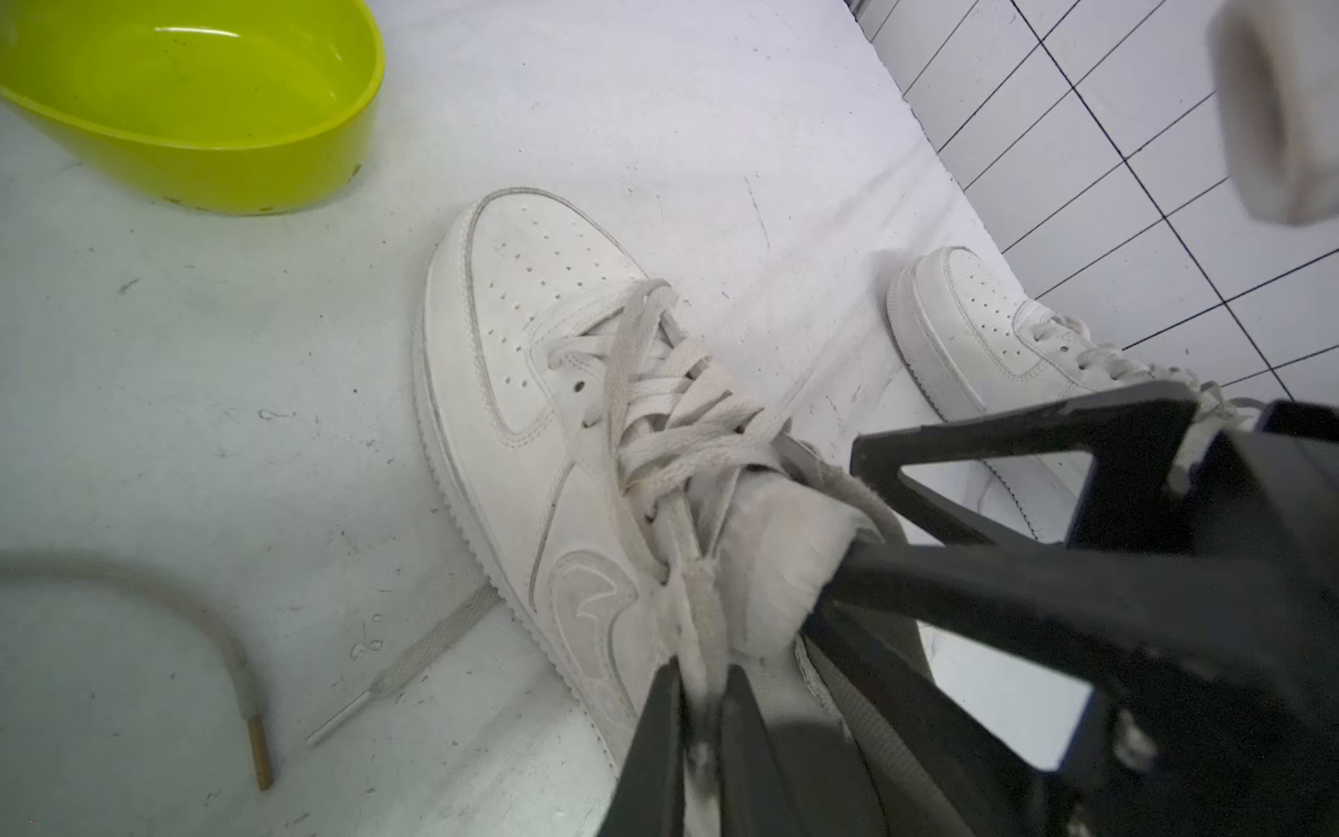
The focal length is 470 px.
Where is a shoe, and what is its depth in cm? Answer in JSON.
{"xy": [657, 527], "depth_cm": 10.5}
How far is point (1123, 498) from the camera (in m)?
0.115
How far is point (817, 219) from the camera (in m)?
0.340
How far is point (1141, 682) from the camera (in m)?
0.062
